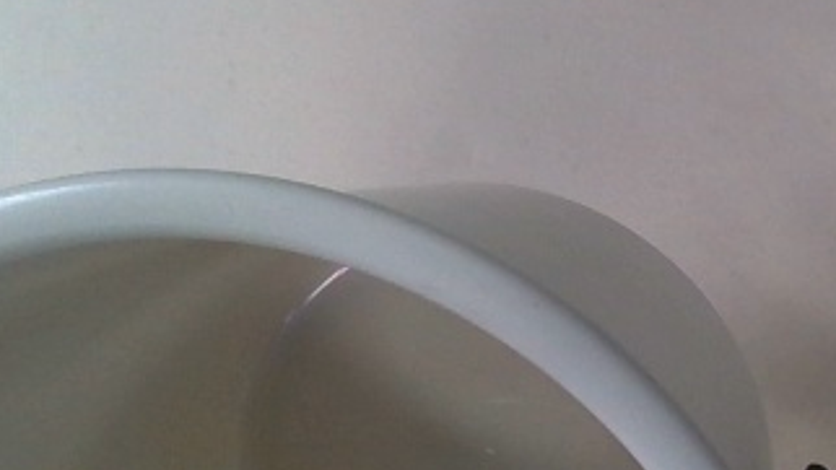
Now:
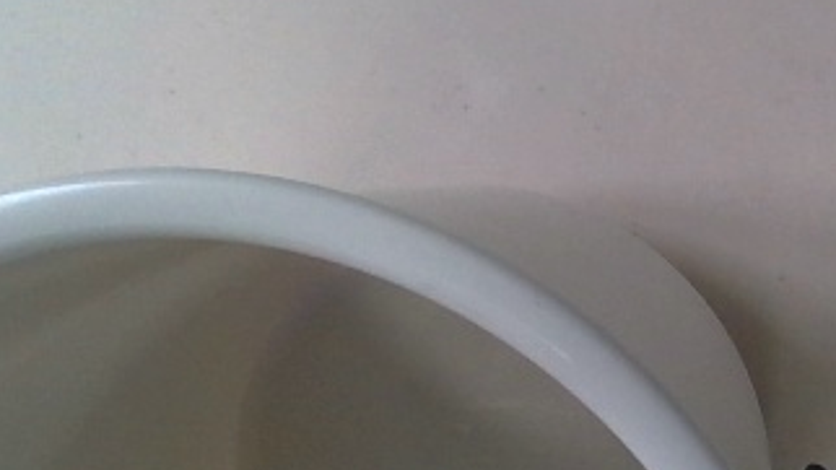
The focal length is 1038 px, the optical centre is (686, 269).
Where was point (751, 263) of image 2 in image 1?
[706, 263]
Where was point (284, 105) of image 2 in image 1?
[324, 173]
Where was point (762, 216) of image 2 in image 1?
[710, 225]
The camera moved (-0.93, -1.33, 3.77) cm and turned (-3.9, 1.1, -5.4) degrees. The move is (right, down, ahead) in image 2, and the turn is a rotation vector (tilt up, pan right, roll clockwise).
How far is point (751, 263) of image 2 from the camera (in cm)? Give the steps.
In image 1: (706, 263)
Lens distortion: small
Corrected for the turn = (706, 263) rotated by (3.9, -1.1, 5.4) degrees = (690, 193)
Parallax in y = 193 - 263 = -70 px
Pixels from centre = 193 - 269 = -76 px
Depth = (focal length * move down - pixels from centre * move ahead) / parallax = (1038 * (-1.33) - (-76) * 3.77) / (-70) = (-1380.54 - (-286.52)) / (-70) = -1094.02 / (-70) = 15.6 cm
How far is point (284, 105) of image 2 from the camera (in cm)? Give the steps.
In image 1: (324, 173)
Lens distortion: small
Corrected for the turn = (324, 173) rotated by (3.9, -1.1, 5.4) degrees = (312, 65)
Parallax in y = 65 - 105 = -40 px
Pixels from centre = 65 - 269 = -204 px
Depth = (focal length * move down - pixels from centre * move ahead) / parallax = (1038 * (-1.33) - (-204) * 3.77) / (-40) = (-1380.54 - (-769.08)) / (-40) = -611.46 / (-40) = 15.3 cm
